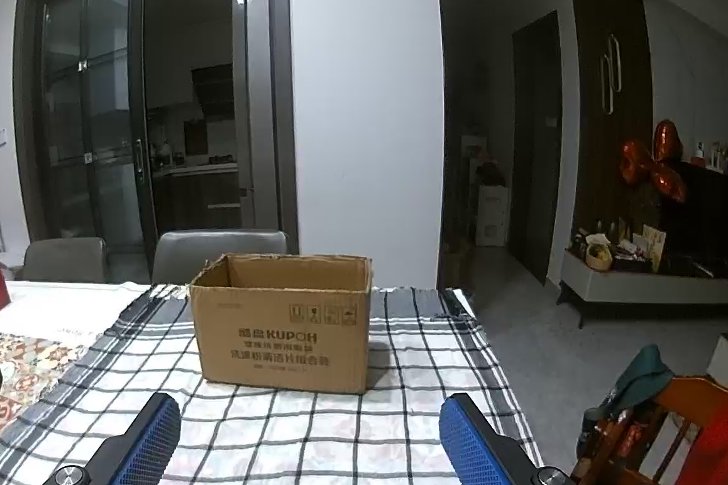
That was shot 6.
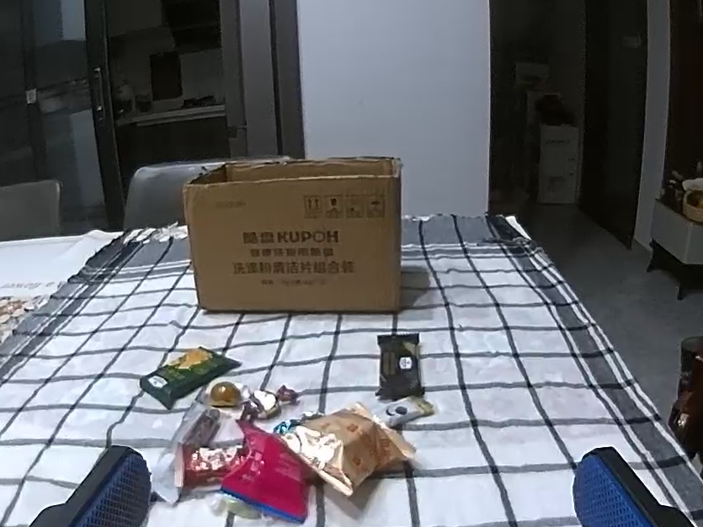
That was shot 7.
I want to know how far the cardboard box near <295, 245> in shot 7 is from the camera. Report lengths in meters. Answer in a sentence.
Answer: The depth of the cardboard box near <295, 245> in shot 7 is 0.545 metres.
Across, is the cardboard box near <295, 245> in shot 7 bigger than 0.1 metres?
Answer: Yes.
